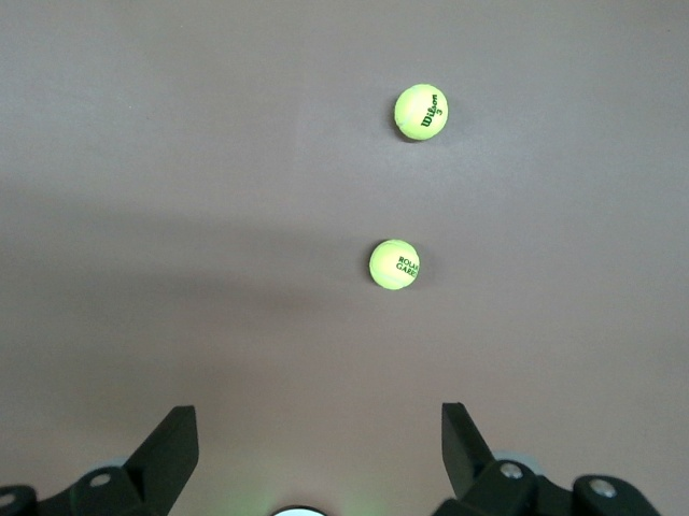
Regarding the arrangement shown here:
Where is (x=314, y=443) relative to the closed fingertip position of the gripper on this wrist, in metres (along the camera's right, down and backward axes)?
(-0.041, 0.238, -0.508)

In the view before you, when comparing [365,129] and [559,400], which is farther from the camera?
[559,400]

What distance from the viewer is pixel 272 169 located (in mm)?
587

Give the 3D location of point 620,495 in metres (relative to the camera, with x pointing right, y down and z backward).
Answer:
(0.061, 0.053, -0.092)

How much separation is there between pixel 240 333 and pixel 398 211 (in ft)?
0.991

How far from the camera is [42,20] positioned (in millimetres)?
555

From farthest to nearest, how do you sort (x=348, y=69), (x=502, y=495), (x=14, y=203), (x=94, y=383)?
1. (x=94, y=383)
2. (x=14, y=203)
3. (x=348, y=69)
4. (x=502, y=495)

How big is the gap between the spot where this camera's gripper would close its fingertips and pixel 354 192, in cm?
45.5

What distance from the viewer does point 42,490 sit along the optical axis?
2.296 ft

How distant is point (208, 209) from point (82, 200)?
18.6cm

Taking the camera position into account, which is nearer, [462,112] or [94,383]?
[462,112]

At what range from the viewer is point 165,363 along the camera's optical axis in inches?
25.62

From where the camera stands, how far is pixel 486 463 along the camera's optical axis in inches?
4.48

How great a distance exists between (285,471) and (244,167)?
19.36 inches

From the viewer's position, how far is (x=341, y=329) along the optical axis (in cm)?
63.2

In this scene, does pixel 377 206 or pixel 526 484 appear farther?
pixel 377 206

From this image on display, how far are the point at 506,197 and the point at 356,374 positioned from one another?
1.131 ft

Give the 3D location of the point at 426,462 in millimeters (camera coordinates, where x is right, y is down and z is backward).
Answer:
(130, 331, -673)

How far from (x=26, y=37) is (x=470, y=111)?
0.610 metres

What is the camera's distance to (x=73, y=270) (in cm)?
62.4

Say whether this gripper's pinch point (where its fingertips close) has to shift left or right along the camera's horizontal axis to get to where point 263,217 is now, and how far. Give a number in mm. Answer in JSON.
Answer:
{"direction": "left", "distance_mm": 110}

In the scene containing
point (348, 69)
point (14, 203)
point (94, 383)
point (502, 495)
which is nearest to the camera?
point (502, 495)

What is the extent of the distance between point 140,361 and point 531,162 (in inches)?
25.84

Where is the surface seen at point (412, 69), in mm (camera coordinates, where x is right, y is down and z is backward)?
(88, -256, -556)

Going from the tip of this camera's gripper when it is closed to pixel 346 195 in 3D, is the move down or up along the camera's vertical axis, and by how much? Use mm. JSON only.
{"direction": "up", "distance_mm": 151}

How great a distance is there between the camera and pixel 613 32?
1.774 ft

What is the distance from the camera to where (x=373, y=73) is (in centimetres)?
55.9
